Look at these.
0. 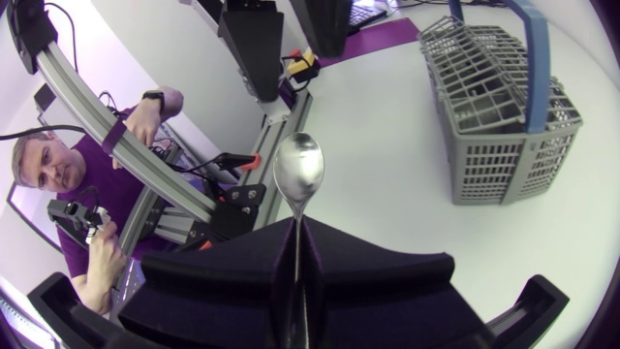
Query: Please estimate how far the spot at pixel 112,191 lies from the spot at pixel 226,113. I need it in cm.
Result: 110.7 centimeters
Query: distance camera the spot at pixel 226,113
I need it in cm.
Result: 153.1 centimeters
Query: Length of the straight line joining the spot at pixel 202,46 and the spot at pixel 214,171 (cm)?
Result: 95.3 centimeters
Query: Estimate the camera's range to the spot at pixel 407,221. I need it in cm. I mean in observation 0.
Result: 23.2 centimeters
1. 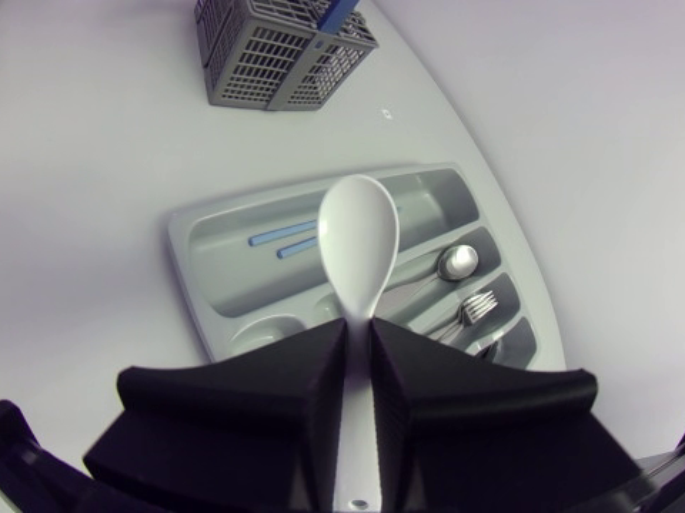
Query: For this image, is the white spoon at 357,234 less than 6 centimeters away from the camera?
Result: No
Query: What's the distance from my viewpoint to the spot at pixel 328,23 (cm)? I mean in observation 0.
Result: 7.2 centimeters
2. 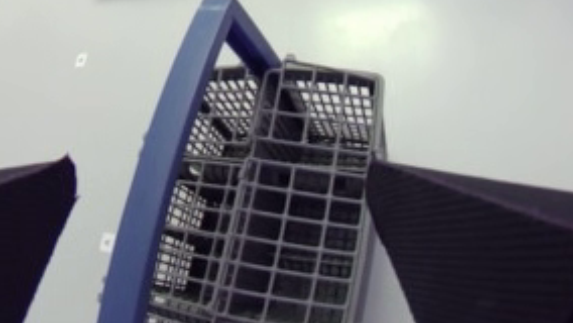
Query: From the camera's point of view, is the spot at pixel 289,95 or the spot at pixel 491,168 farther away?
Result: The spot at pixel 491,168
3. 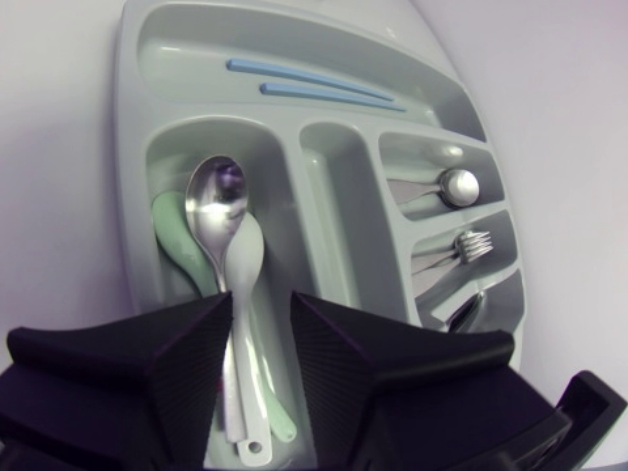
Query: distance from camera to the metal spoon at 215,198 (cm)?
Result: 11.4 centimeters
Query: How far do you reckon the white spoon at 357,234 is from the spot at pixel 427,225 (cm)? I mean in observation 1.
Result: 32.2 centimeters
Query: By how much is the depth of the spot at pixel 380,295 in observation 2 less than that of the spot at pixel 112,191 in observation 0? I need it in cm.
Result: 18.2 centimeters
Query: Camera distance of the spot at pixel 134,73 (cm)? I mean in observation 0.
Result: 94.0 centimeters
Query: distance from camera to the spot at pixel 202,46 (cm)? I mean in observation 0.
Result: 129.4 centimeters
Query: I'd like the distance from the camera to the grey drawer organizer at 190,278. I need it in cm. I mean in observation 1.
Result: 19.6 centimeters
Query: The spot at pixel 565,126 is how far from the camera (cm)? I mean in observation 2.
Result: 34.1 centimeters
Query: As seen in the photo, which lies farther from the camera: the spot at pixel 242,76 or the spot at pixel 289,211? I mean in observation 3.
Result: The spot at pixel 242,76
